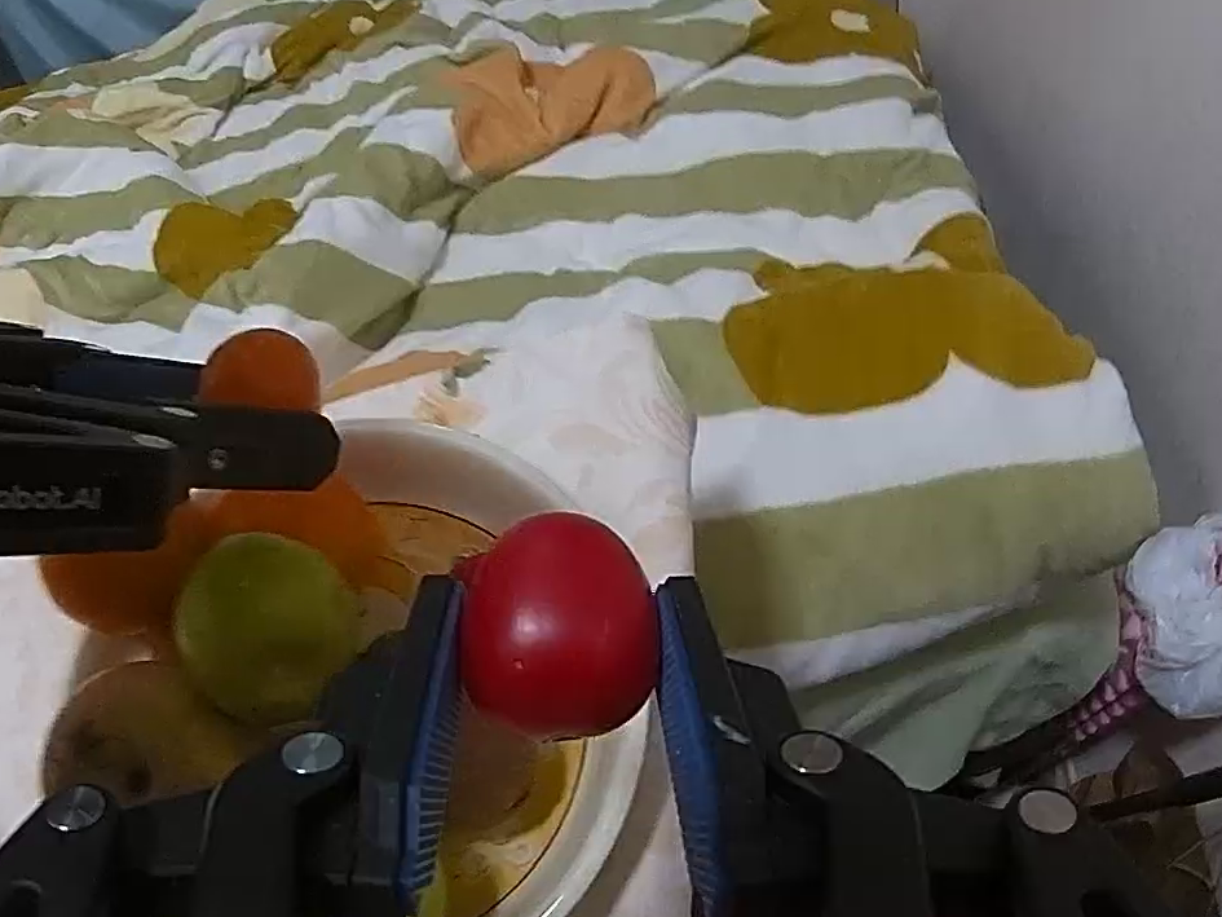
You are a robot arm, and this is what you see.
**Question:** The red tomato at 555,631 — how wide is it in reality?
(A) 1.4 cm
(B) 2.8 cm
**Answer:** B

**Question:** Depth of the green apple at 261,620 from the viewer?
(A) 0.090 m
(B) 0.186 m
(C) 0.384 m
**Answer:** B

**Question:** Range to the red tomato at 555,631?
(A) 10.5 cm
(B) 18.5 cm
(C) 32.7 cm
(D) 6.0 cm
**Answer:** A

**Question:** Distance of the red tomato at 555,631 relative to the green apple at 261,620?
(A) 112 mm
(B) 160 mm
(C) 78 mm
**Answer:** A

